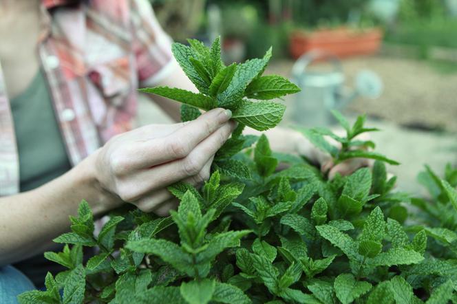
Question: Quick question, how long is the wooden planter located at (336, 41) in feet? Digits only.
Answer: 2

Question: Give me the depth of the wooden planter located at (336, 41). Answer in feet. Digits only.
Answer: 15

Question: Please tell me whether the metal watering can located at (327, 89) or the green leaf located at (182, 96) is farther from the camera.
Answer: metal watering can

